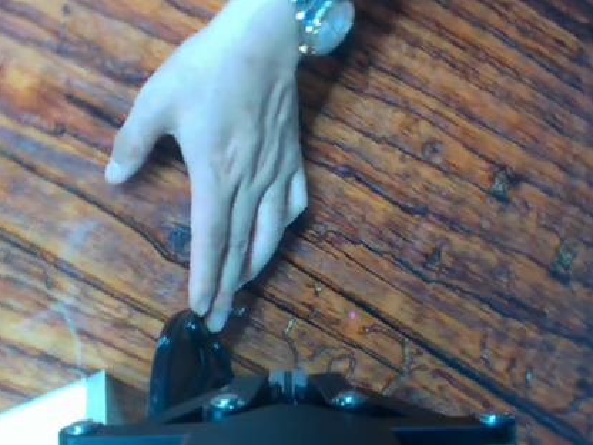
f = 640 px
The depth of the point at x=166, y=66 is 34.1 cm.
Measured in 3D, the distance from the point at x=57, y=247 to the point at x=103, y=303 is 4.4 cm.
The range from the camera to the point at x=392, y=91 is 44.7 cm.
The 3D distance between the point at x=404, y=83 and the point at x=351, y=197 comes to 8.9 cm.
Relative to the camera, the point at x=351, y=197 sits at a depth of 44.3 cm.
